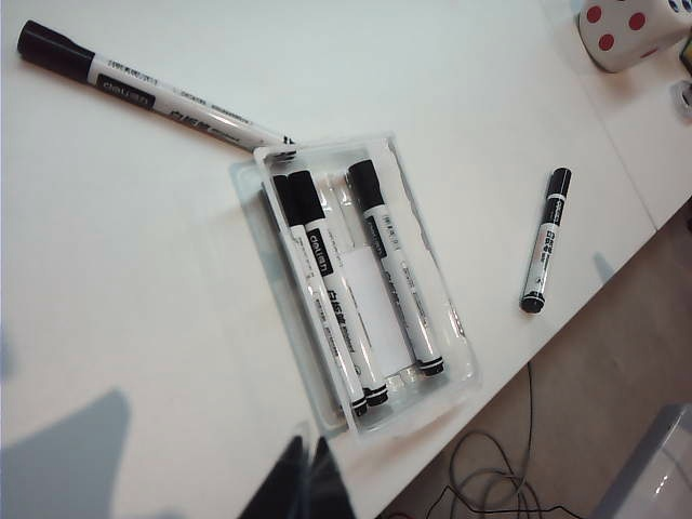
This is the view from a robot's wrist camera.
Along the direction of approach, how far does the marker at (397, 273) lie ahead of the tips?
Around 202 millimeters.

Compute the lateral displacement of the marker at (397, 273) from the center of the fingertips.
Right by 34 millimeters.

